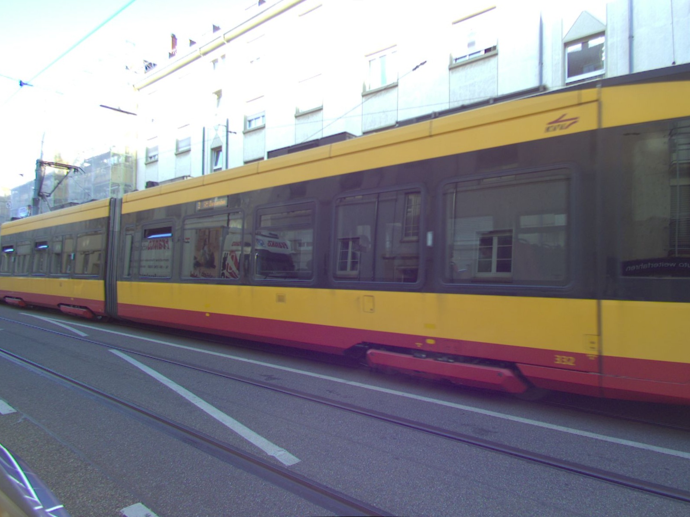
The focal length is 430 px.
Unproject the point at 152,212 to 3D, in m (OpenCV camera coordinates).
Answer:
(-4.27, -0.99, 9.73)

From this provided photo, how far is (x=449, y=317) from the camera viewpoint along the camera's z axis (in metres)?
4.87

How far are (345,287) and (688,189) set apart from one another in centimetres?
387

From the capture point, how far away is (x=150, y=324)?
9634 millimetres

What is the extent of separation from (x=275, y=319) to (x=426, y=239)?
2896 millimetres

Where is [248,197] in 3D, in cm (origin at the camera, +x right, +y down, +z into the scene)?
(-166, -101, 746)

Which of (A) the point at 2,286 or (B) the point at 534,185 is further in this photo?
(A) the point at 2,286

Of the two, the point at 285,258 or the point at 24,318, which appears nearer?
the point at 285,258

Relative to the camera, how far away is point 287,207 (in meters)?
6.74

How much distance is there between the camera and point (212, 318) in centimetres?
791

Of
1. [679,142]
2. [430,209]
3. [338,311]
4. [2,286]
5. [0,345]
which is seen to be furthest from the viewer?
[2,286]

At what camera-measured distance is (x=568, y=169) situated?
416 cm

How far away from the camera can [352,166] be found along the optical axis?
595cm

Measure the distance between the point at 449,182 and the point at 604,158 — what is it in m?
1.58

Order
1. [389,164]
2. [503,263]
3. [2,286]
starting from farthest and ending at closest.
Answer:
[2,286] > [389,164] > [503,263]

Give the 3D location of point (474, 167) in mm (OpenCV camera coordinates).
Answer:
(1436, -983, 4711)

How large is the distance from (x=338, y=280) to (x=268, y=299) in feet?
4.84

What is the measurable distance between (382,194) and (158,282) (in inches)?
232

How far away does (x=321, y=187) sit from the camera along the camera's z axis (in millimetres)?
6418

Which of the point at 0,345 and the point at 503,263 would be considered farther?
the point at 0,345

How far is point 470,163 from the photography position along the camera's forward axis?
4.82 meters

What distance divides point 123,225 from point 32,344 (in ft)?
10.8

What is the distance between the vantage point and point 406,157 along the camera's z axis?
5376 mm
